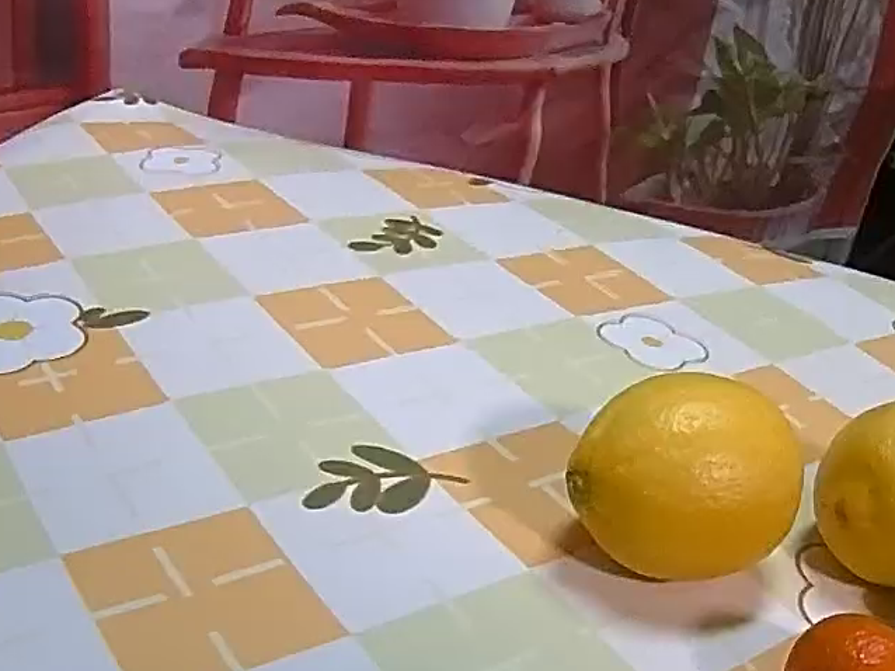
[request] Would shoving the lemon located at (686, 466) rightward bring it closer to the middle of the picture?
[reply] no
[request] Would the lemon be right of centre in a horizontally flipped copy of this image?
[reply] no
